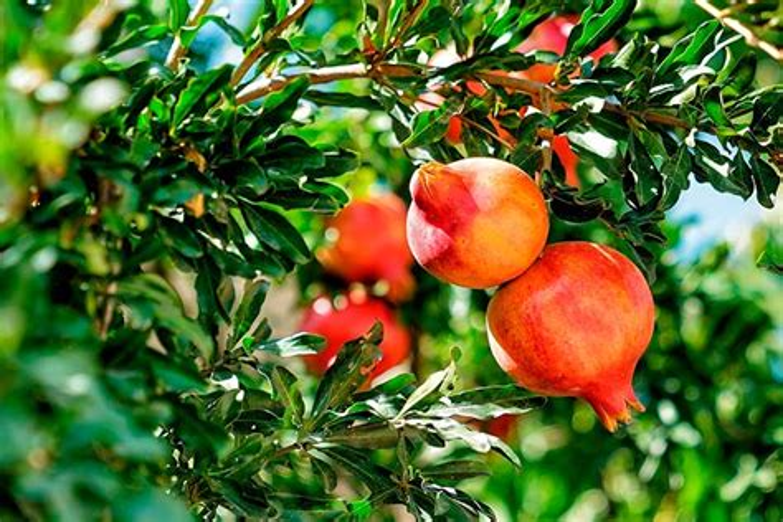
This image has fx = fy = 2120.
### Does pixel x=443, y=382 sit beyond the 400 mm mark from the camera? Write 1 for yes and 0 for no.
1

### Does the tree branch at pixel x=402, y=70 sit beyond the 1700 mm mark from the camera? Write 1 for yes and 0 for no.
0

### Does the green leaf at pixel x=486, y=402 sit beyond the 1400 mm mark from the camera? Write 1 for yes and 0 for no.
0

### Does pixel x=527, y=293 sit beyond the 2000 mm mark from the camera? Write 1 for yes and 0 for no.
0

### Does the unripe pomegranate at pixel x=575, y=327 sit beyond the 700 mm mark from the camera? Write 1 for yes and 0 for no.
1

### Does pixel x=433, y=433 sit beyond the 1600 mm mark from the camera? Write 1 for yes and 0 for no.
0

